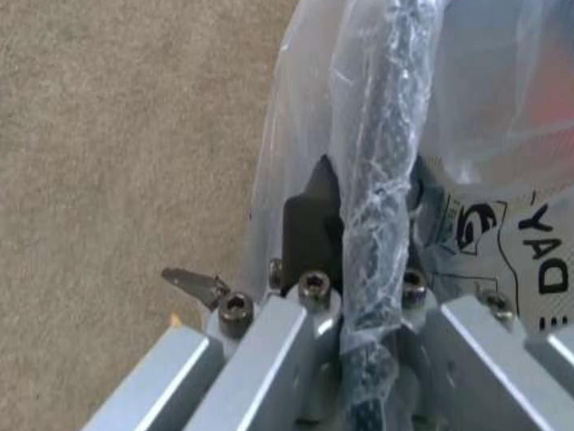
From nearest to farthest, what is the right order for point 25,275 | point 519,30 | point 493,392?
point 493,392, point 519,30, point 25,275

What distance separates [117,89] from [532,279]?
0.388 metres

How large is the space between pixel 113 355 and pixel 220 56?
0.250 m

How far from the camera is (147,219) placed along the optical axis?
1.294ft

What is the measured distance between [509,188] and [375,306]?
19.4cm

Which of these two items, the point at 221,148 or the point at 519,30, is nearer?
the point at 519,30

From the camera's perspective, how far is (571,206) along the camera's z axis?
8.66 inches

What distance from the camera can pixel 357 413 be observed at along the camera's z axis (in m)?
0.097

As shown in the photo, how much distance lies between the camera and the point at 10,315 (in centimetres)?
35.9

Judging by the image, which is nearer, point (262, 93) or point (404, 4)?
point (404, 4)

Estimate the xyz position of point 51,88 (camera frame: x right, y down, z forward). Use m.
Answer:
(-0.235, -0.096, 0.397)

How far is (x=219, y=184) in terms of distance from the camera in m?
0.413

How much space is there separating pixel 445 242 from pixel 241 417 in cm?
24.7

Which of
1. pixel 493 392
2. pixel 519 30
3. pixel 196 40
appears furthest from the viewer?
pixel 196 40

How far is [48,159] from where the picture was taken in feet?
1.271

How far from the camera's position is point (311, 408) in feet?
0.335

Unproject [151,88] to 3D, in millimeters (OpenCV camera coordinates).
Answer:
(-141, -100, 414)

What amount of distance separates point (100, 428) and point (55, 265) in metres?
0.354

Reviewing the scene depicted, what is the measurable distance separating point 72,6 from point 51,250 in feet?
0.628

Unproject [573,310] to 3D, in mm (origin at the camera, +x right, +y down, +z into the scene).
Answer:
(164, 41, 221)

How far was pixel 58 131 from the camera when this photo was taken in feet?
1.287

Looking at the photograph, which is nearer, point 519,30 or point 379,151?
point 379,151

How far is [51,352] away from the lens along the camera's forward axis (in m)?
0.361
